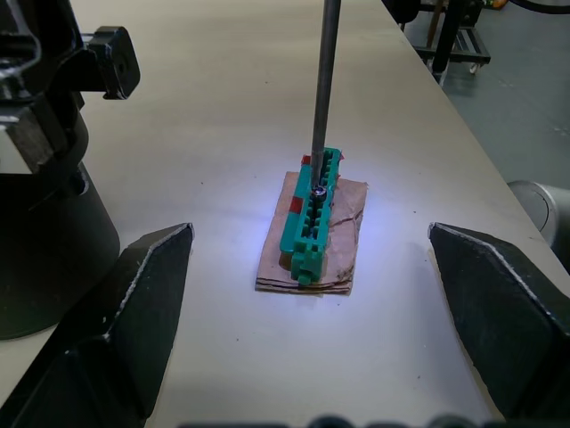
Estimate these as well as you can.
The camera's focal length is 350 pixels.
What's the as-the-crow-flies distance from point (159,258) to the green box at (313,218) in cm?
4.3 centimeters
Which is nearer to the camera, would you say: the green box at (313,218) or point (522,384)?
point (522,384)
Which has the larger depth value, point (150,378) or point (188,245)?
point (188,245)
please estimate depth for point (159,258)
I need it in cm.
7.9 centimeters
